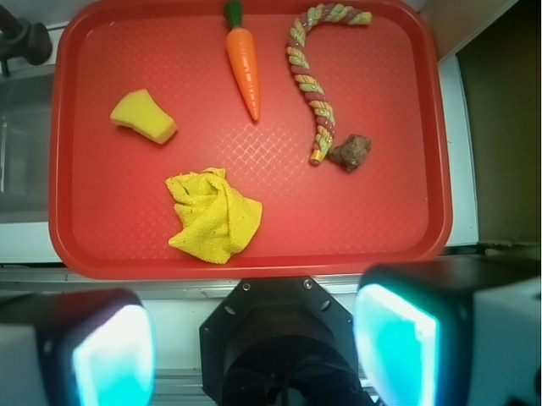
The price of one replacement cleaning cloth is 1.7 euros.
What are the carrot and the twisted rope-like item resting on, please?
A red textured tray
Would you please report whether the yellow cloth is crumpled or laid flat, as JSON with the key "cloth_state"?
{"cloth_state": "crumpled"}
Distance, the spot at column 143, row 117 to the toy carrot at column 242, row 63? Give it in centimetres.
Approx. 11.1 cm
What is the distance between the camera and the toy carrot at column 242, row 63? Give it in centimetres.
Approx. 27.4 cm
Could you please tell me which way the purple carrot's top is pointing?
The carrot is actually orange, and its green top points towards the top of the photo.
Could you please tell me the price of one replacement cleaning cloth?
1.7 euros
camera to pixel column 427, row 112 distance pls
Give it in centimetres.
Approx. 29.2 cm
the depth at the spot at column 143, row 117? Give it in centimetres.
Approx. 25.6 cm
